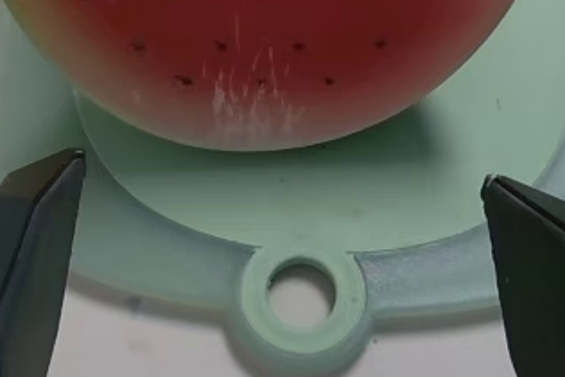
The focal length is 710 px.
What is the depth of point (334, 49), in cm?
16.9
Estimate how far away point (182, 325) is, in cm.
18.6
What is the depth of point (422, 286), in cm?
18.2
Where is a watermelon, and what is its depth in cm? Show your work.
Position in the image: (223, 49)
Edges: (42, 49), (476, 49)
Size in pixels = 476 − 42 = 434 px
Physical size ≈ 10.5 cm
Distance = focal length × physical size ÷ size in pixels = 710 × 10.5 ÷ 434 = 17.2 cm
